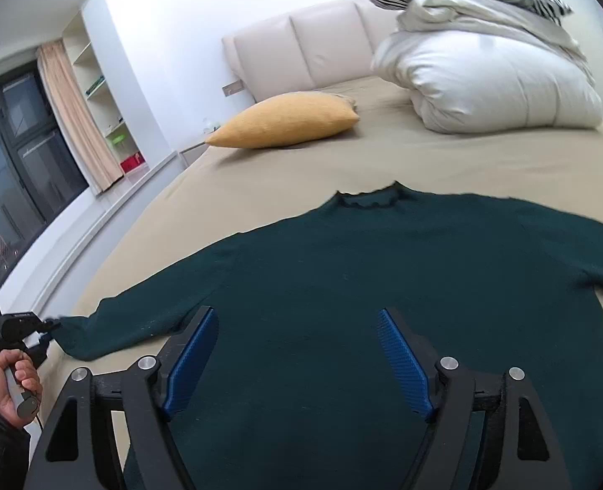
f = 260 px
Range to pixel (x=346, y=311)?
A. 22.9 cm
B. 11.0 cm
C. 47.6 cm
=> A. 22.9 cm
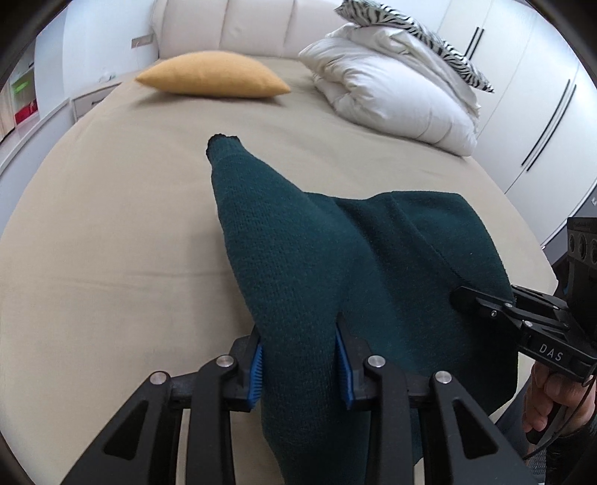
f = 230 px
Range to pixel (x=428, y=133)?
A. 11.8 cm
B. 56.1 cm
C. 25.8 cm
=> B. 56.1 cm
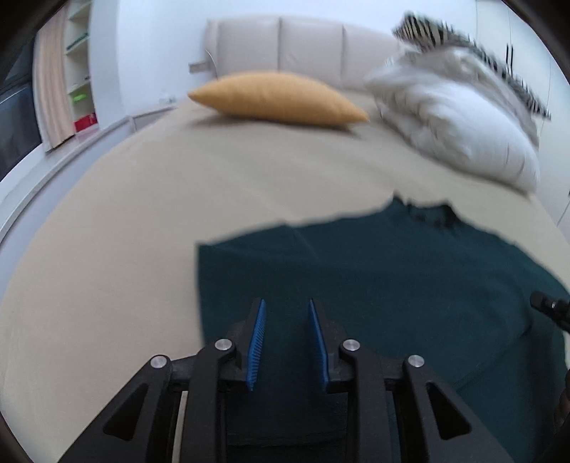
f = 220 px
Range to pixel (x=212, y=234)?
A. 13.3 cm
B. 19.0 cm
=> B. 19.0 cm
